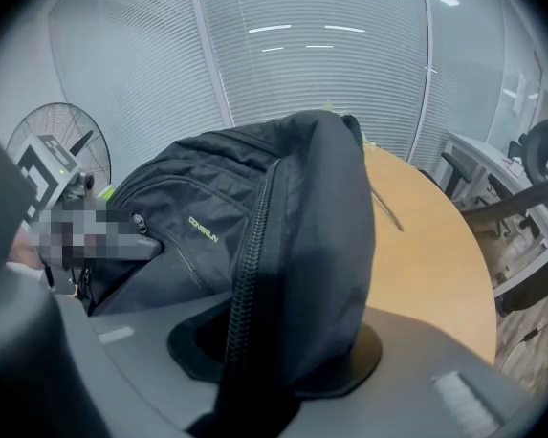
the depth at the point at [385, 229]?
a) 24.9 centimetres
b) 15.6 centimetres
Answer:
b)
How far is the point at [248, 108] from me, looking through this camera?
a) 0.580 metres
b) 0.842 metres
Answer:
a)
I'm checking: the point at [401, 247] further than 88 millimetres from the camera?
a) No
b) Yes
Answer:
b)
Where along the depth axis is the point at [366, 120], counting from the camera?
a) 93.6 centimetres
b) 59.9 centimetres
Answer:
b)
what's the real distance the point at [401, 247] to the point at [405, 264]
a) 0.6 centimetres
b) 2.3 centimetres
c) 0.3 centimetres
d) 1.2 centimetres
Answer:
b)
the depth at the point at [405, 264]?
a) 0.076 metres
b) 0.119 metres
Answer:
b)
